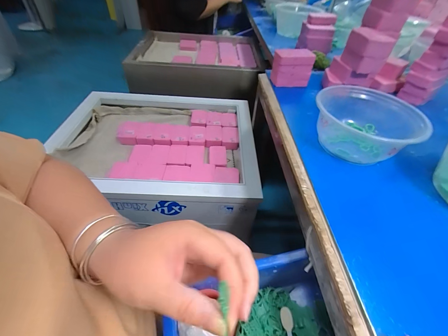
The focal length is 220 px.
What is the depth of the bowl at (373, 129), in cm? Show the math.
Edges: (315, 99), (433, 129)
True span ≈ 17.5 cm
Apparent span = sqrt((433 - 315)^2 + (129 - 99)^2) = 122 px
Distance from the camera = focal length * true span / apparent span = 220 * 17.5 / 122 = 31.6 cm
